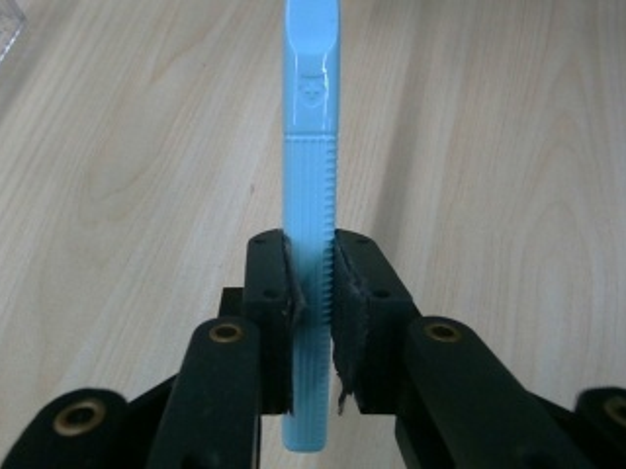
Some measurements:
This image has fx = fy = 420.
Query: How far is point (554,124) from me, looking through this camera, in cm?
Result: 19.7
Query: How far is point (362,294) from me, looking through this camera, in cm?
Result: 7.6
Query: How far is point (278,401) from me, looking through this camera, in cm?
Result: 7.4
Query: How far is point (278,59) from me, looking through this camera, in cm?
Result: 21.4
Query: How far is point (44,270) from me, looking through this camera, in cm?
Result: 17.3
